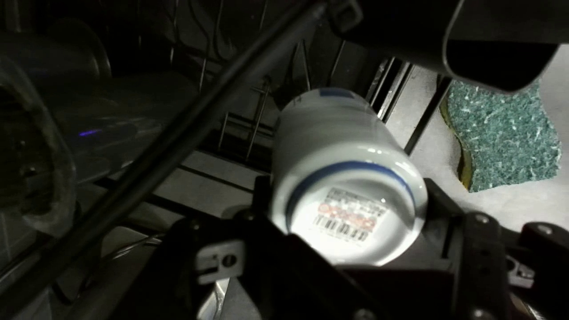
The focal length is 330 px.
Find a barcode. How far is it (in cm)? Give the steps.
Location: (344, 230)
Opposite edges: (315, 218), (365, 238)
Size in pixels = √((365 - 315)² + (238 - 218)²) = 54 px
Real size ≈ 2.5 cm
Distance from the camera = focal length × real size / size in pixels = 330 × 2.5 / 54 = 15.3 cm
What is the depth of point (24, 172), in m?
0.156
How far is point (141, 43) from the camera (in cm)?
27.5
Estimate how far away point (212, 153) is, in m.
0.316
